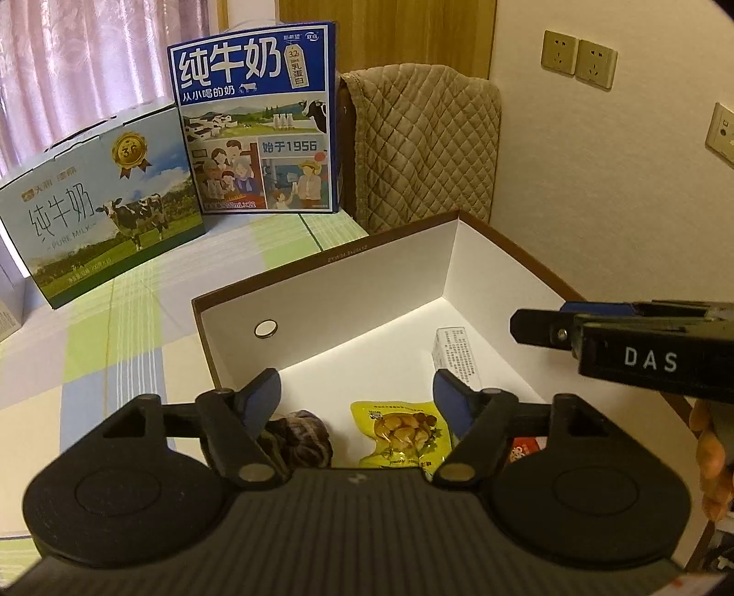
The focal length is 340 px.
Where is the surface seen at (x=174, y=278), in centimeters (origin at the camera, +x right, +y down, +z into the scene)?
(-23.9, -1.7, 40.1)

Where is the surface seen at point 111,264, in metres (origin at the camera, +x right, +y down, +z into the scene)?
(-0.342, -0.038, 0.385)

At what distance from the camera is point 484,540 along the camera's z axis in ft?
0.137

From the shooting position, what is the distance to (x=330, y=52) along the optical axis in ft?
1.105

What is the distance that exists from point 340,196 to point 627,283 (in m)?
0.611

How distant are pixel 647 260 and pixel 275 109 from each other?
71.3 centimetres

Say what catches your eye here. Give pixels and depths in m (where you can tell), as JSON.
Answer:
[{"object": "red packet", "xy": [523, 452]}, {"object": "yellow snack packet", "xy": [404, 427], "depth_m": 0.255}, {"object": "small white carton", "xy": [457, 358], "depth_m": 0.276}]

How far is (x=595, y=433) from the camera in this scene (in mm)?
65

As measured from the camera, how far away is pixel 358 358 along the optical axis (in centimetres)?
32.1

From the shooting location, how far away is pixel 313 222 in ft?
1.595

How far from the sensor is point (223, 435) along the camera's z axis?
2.76 inches

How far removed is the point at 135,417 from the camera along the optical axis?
7.3 cm

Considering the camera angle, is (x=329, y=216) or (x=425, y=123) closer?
(x=329, y=216)

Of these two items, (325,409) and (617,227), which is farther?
(617,227)

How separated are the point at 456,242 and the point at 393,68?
15.57 inches

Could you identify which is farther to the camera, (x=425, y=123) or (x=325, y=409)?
(x=425, y=123)

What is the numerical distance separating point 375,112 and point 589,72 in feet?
1.448

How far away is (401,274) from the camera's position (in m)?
0.312
